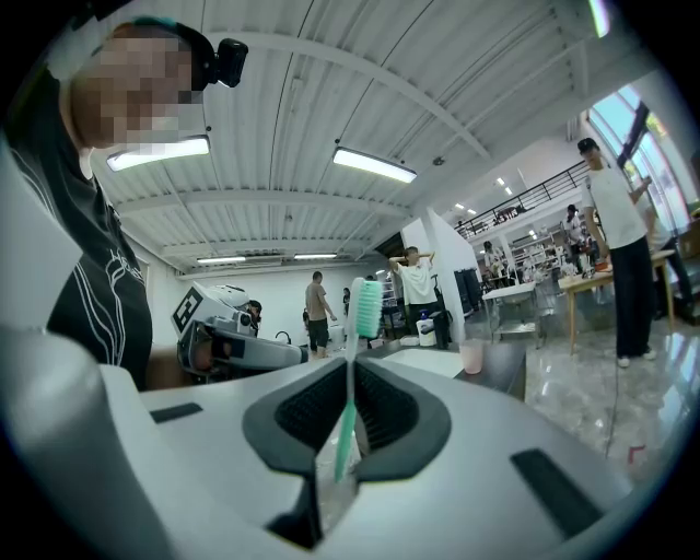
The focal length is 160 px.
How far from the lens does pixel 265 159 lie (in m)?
1.53

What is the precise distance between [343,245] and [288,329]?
2.76 meters

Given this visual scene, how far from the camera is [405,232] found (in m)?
3.76

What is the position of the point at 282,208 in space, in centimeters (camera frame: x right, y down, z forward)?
(-113.8, -115.9, 255.2)

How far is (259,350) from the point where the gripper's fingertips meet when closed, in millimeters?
95

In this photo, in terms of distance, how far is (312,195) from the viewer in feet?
7.70

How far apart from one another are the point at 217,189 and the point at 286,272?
302.3 centimetres

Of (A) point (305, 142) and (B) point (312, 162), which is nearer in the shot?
(A) point (305, 142)

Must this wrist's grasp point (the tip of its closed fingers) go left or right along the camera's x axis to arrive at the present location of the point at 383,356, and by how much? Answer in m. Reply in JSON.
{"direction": "right", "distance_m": 0.189}

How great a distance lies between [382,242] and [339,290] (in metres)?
1.89

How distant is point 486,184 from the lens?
4137 mm

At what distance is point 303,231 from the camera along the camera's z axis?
350.2cm

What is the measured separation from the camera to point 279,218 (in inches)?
110.34

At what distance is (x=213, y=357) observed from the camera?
0.14 metres

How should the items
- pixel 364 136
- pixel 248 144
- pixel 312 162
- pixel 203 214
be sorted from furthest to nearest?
1. pixel 203 214
2. pixel 312 162
3. pixel 364 136
4. pixel 248 144

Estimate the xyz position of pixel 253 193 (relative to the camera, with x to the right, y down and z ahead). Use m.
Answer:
(-1.341, -1.162, 1.946)

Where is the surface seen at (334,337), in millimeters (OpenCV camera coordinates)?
(-492, 1850, 4855)

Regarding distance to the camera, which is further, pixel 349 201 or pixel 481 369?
pixel 349 201

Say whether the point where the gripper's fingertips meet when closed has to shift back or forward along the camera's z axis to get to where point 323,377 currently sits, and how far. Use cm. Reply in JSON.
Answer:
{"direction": "back", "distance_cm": 2.9}

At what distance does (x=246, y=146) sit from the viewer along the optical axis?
127.9cm

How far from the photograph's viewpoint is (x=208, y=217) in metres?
2.15

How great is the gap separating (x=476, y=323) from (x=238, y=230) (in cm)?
462.7

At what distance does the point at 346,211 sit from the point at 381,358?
110.86 inches

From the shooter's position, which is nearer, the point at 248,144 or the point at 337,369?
the point at 337,369

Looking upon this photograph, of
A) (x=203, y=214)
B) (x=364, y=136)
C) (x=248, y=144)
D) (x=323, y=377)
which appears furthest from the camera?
(x=203, y=214)

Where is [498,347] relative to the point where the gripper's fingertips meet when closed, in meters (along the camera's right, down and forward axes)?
(0.609, 0.234, 0.400)

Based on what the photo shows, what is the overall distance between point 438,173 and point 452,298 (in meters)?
2.07
